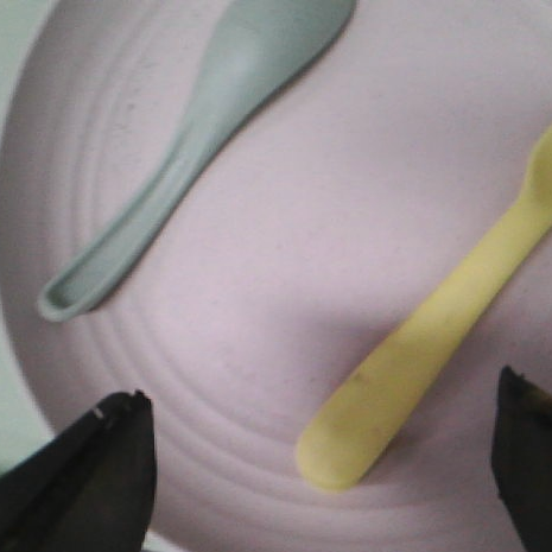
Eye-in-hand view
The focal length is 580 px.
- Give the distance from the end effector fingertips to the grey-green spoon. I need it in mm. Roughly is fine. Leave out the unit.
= 121
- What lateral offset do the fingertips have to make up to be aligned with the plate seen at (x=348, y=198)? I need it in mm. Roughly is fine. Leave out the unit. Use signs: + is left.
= -9
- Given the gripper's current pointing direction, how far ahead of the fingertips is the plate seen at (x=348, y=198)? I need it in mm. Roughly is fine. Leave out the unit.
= 85
